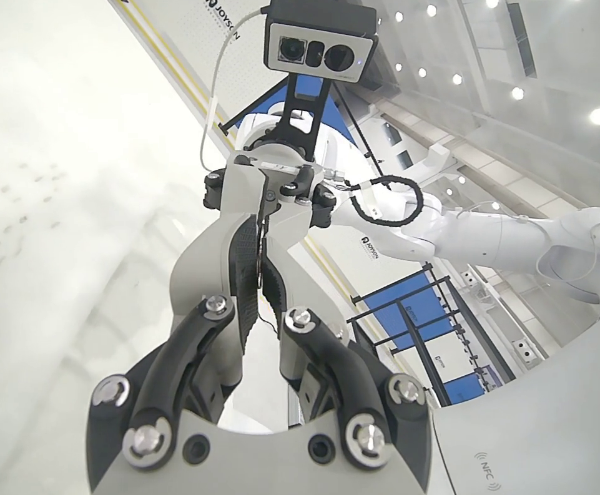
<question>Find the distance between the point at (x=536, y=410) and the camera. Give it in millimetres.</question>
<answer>Approx. 358 mm</answer>
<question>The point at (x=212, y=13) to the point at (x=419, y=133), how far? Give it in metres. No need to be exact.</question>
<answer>Approx. 5.99 m</answer>
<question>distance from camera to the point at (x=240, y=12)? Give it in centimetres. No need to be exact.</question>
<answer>Approx. 246 cm</answer>
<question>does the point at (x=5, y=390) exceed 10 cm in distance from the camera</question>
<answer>Yes</answer>
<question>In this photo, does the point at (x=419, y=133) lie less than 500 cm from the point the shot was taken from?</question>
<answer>No</answer>
